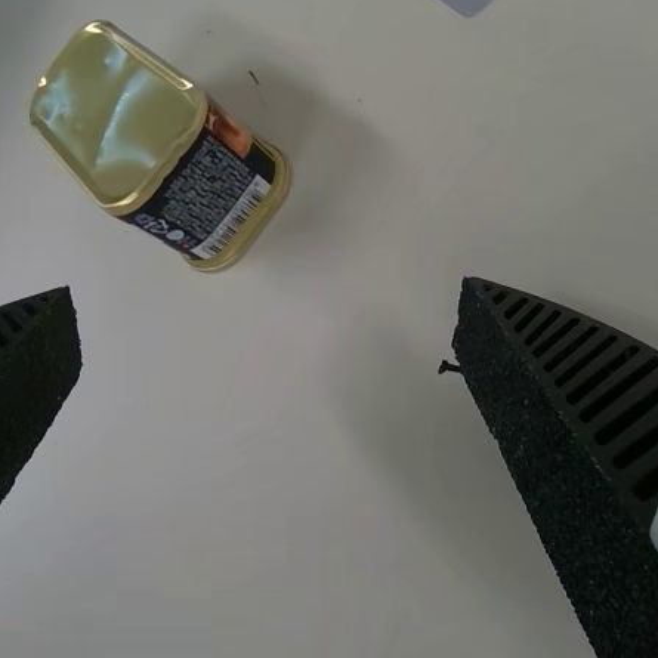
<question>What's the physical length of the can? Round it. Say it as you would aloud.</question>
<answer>Ten centimetres.</answer>
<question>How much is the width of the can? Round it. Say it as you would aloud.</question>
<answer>Five centimetres.</answer>
